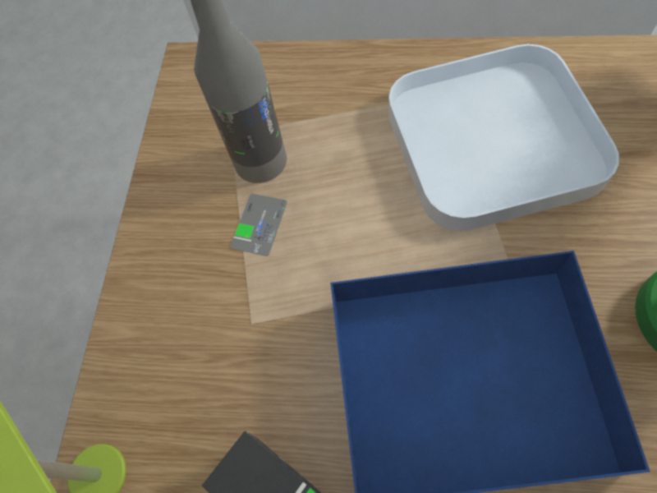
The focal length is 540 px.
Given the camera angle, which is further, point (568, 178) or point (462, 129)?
point (462, 129)

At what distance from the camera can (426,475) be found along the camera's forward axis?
563 mm

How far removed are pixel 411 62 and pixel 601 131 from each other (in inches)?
11.44

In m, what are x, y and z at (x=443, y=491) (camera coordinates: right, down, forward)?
(0.119, 0.254, 0.555)

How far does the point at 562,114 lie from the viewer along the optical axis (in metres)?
0.749

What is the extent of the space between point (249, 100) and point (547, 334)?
0.433 metres

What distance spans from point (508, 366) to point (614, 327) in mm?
134

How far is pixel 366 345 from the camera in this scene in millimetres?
629

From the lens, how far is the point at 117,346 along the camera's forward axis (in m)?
0.658

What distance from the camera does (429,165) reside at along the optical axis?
0.730 meters

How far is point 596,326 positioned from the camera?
560 millimetres

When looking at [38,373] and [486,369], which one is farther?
[38,373]

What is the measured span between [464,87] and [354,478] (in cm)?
55.7

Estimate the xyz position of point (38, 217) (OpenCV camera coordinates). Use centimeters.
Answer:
(-96.2, -9.7, 177.5)

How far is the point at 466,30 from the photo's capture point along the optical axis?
0.993 m

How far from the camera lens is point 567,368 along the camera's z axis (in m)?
0.599

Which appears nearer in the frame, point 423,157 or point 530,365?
point 530,365

